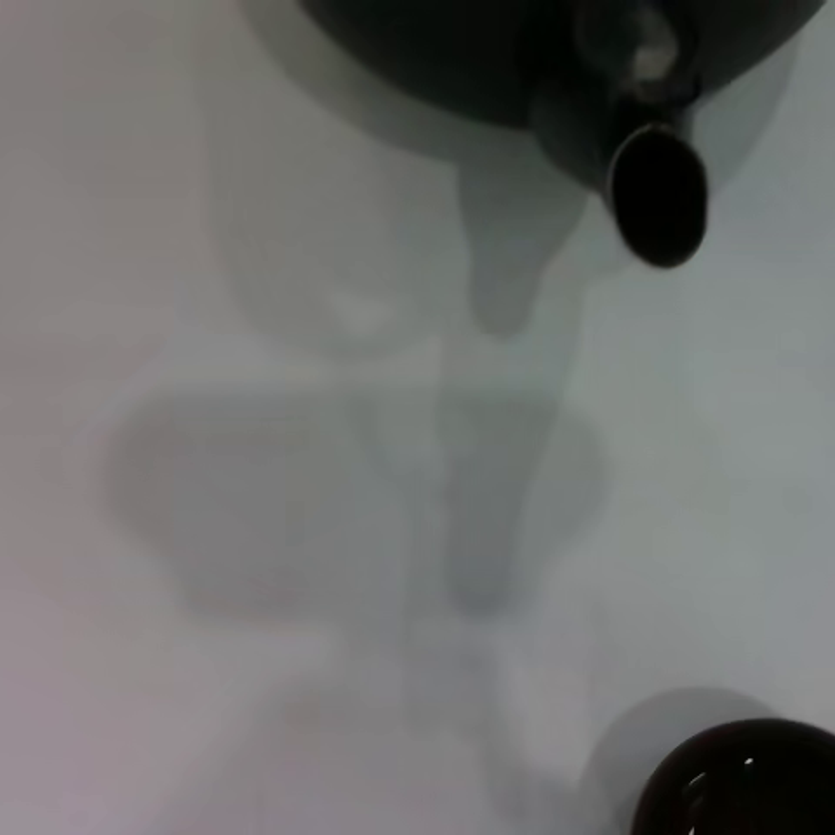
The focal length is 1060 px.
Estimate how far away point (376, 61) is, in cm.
19.3
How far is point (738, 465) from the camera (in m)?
0.211
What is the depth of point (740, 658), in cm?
20.5
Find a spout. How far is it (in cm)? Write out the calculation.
Location: (658, 183)
Opposite edges: (655, 126), (655, 265)
Span in the image = 265 - 126 = 139 px
True span: about 1.8 cm
Distance from the camera = focal length * true span / span in the image = 1060 * 1.8 / 139 = 13.7 cm
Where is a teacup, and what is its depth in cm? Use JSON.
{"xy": [769, 790], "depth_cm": 19.3}
